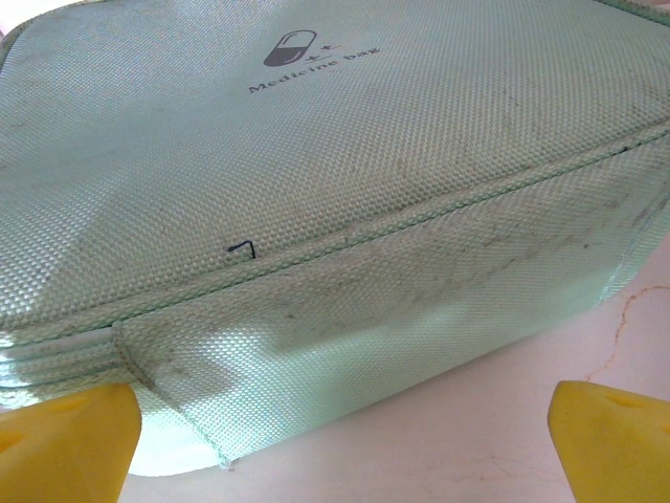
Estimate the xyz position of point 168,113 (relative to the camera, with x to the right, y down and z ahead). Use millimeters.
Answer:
(-57, -47, 140)

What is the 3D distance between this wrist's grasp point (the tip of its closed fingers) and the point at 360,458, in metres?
0.066

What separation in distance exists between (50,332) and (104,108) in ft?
0.313

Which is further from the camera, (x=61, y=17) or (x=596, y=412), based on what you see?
(x=61, y=17)

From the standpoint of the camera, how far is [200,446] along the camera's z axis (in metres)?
0.132

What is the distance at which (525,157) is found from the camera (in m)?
0.109

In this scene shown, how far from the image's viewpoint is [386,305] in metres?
0.111

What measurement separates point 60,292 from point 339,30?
150 millimetres

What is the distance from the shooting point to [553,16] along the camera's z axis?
0.158 meters

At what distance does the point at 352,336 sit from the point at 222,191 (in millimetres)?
53

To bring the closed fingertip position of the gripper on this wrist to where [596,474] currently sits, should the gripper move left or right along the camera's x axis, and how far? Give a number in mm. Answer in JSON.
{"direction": "right", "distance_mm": 48}

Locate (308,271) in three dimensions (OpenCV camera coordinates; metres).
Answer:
(-0.006, 0.005, 0.095)

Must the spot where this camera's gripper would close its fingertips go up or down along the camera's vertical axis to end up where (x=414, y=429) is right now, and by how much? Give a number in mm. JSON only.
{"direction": "down", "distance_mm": 31}

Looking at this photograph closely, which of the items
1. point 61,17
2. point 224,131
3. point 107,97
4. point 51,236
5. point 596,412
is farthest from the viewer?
point 61,17

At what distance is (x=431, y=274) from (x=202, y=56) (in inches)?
5.41

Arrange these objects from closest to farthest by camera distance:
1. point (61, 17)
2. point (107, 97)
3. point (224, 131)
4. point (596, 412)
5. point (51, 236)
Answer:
point (596, 412) < point (51, 236) < point (224, 131) < point (107, 97) < point (61, 17)

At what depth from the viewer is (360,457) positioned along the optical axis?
14.6 centimetres

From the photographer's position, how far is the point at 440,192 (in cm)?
10.4

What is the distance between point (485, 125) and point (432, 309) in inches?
2.19

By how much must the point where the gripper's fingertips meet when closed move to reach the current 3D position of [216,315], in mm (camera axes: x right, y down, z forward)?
(-28, -20, -3)

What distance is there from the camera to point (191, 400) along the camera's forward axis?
11.0 centimetres

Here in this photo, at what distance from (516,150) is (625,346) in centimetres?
10.7

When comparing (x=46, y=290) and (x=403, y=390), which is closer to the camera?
(x=46, y=290)

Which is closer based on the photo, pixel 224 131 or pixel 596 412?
pixel 596 412

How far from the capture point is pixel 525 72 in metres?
0.134

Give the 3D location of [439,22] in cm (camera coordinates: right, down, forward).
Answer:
(4.3, -9.4, 16.9)

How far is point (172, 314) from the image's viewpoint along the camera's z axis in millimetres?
88
